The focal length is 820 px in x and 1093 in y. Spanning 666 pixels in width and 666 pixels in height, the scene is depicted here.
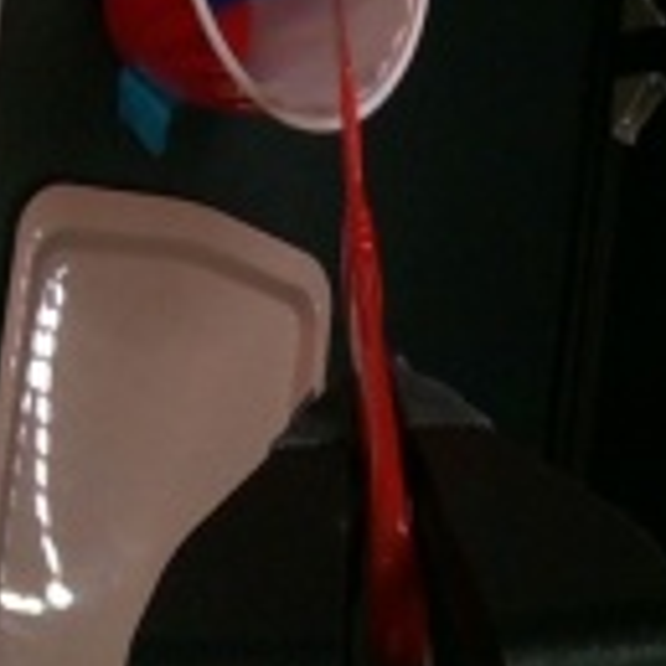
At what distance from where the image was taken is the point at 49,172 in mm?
319

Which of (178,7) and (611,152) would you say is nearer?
(178,7)

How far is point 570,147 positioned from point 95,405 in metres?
0.317

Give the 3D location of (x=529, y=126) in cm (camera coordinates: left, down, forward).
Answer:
(-11.6, -9.2, 48.1)

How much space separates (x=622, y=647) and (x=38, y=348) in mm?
282

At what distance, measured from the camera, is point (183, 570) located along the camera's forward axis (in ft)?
0.274

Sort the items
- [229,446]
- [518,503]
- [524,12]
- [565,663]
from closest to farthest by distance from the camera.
1. [565,663]
2. [518,503]
3. [229,446]
4. [524,12]

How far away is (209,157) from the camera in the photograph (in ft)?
1.180

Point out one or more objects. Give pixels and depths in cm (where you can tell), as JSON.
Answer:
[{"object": "knife", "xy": [374, 379]}, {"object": "pink tray", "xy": [111, 539], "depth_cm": 33.5}]

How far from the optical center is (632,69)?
50.3 centimetres

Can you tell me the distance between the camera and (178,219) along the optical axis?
0.339 metres

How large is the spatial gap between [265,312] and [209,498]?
0.224 feet

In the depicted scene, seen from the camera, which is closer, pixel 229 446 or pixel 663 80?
pixel 229 446

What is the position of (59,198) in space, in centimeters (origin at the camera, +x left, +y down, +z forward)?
(10.6, -3.9, 31.5)

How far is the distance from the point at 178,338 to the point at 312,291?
6.7cm

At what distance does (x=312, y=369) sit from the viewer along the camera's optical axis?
384 millimetres

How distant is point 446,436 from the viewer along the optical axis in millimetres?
113

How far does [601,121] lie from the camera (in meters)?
0.506
